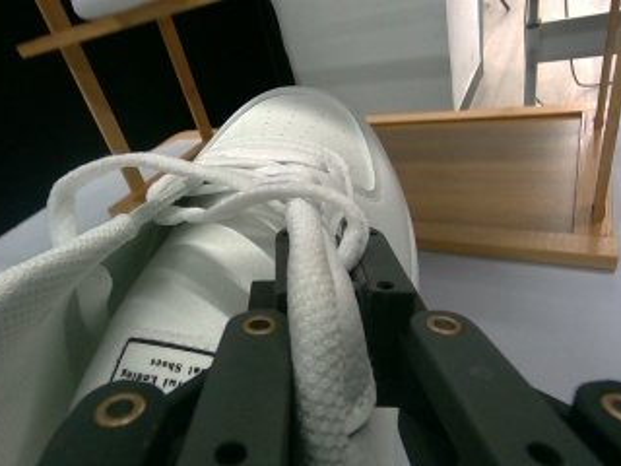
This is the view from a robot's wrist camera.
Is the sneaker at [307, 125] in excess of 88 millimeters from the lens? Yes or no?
Yes
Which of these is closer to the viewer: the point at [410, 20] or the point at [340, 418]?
The point at [340, 418]
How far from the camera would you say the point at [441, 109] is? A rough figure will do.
1873 millimeters
